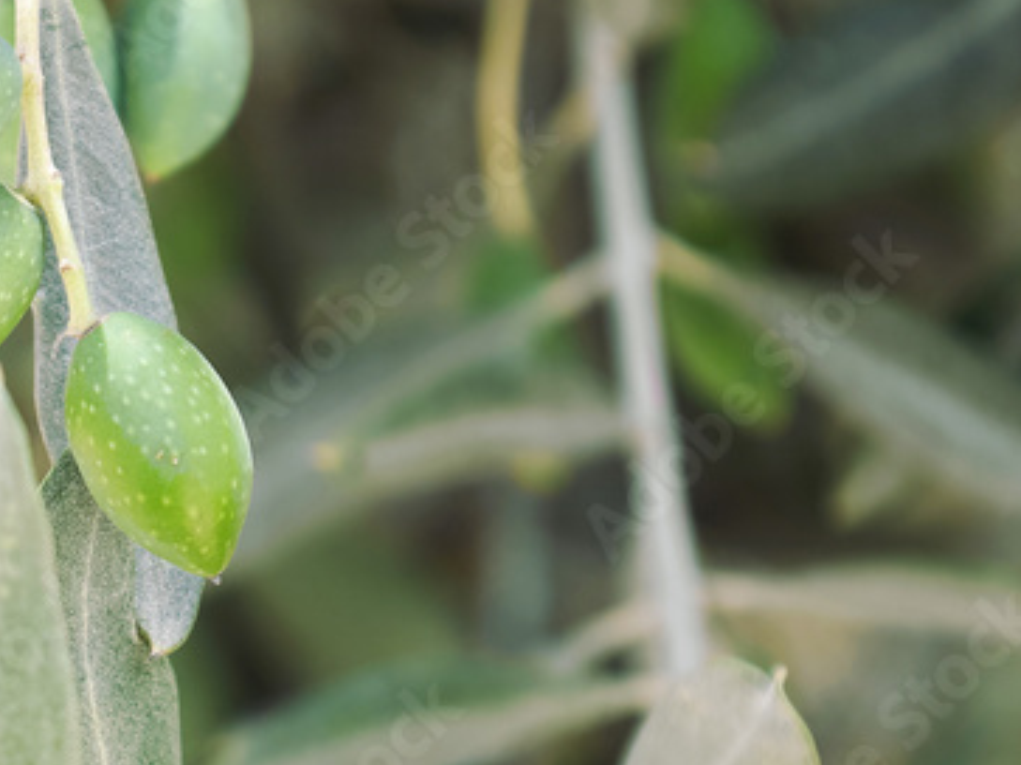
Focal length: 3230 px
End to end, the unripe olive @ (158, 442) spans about 2.0cm.
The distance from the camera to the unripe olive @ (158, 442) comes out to 23.1cm.
